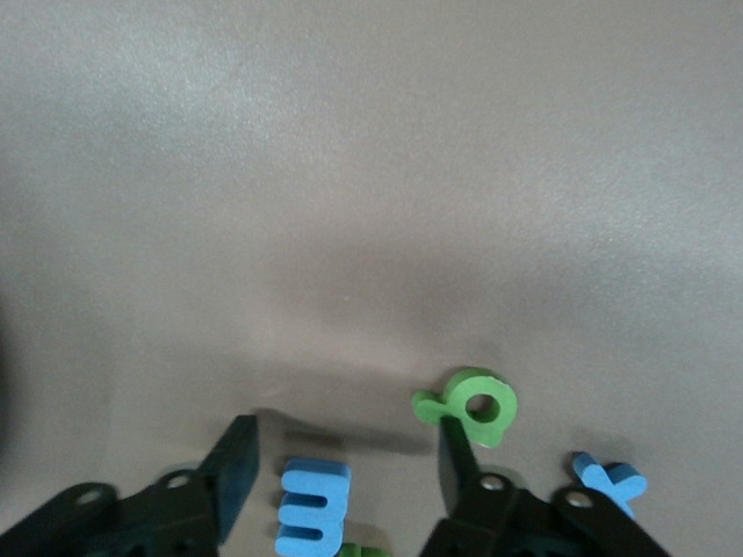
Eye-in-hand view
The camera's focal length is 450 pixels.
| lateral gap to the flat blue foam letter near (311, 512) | 1.2 centimetres to the left. |
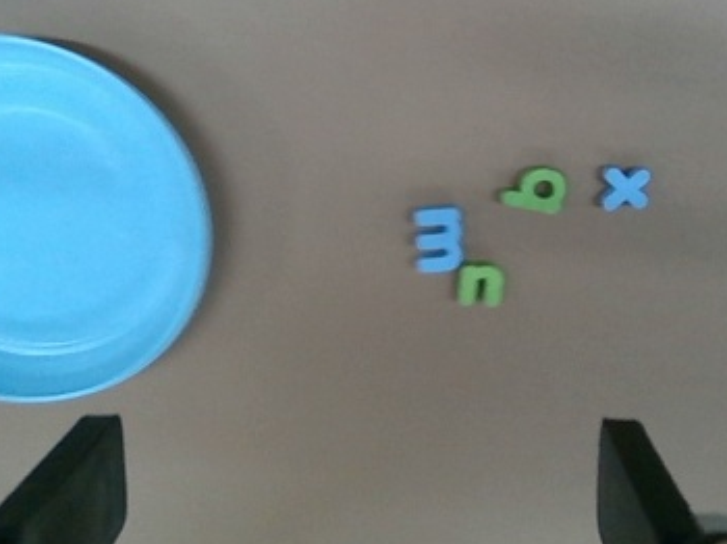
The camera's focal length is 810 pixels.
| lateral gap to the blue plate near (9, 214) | 20.5 centimetres to the left. |
